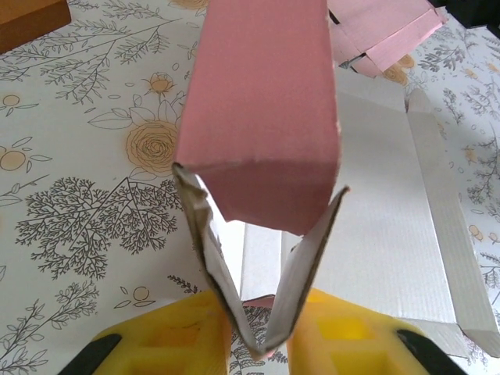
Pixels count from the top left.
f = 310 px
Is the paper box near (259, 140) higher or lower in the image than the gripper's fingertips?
higher
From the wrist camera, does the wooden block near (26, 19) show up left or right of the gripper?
left
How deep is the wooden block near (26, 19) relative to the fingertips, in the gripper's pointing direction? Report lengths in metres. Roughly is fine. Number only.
0.15
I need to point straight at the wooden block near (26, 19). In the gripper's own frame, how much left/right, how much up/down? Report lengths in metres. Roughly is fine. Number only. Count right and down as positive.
(-0.15, -0.08)
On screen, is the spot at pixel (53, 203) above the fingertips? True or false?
true
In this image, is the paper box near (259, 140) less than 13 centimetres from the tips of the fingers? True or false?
true
